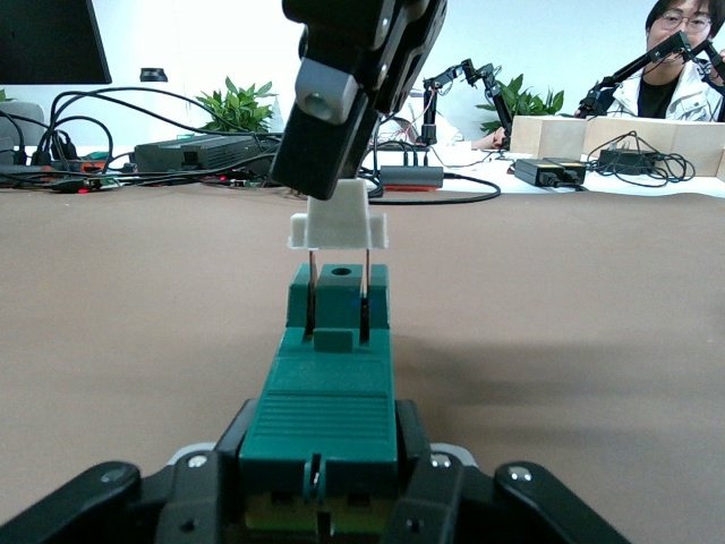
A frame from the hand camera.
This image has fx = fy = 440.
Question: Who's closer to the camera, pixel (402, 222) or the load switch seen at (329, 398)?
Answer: load switch seen at (329, 398)

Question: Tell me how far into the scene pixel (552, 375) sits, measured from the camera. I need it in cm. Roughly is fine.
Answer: 21

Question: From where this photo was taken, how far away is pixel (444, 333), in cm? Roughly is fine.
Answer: 24

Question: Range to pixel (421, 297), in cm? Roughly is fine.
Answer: 29

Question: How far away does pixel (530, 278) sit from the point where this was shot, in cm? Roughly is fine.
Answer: 32

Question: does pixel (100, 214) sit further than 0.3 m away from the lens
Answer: Yes

